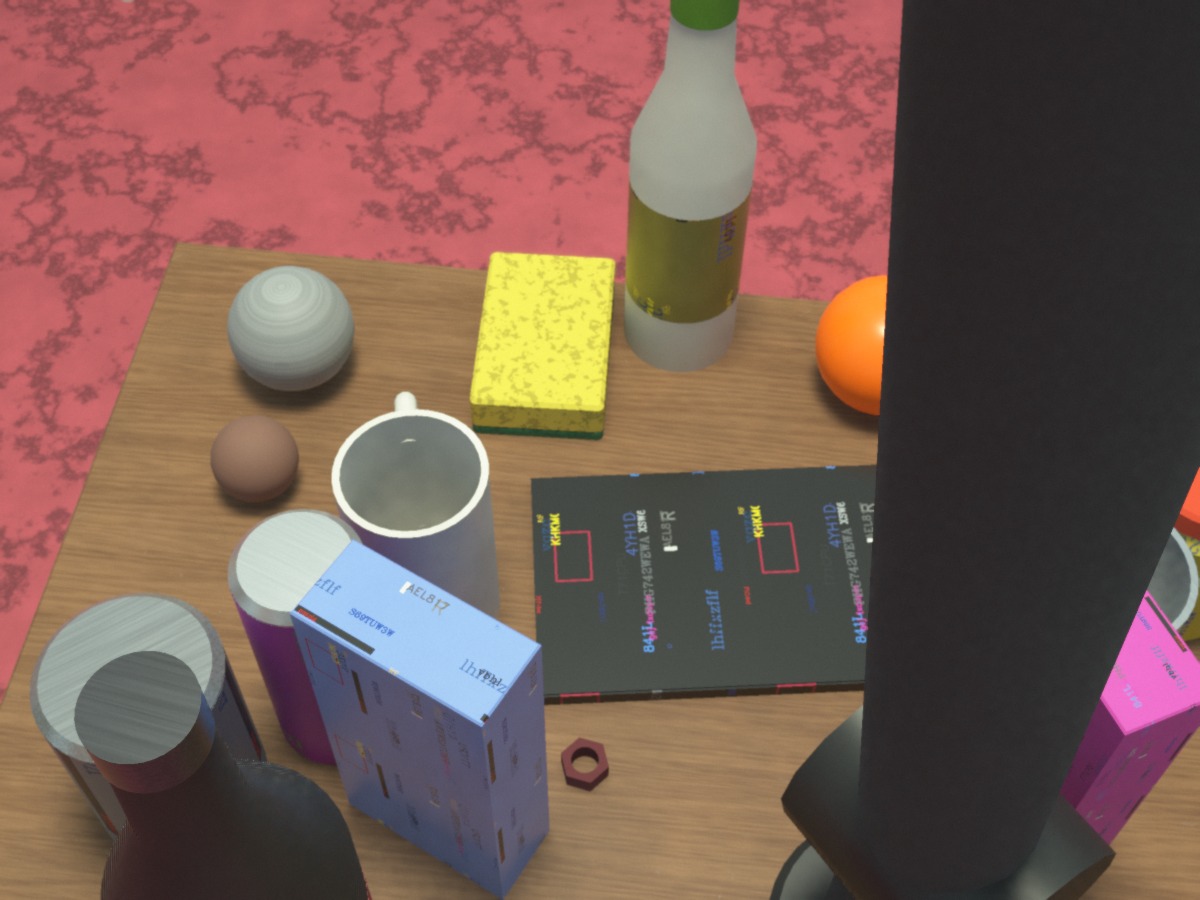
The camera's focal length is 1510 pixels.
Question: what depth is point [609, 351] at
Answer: 32 inches

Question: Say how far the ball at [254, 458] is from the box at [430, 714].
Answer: 10 inches

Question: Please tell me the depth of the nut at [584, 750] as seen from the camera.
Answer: 27 inches

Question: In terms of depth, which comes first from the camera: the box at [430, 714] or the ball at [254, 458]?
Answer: the box

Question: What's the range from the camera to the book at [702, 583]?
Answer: 28 inches

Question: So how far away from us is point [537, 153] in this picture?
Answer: 70 inches

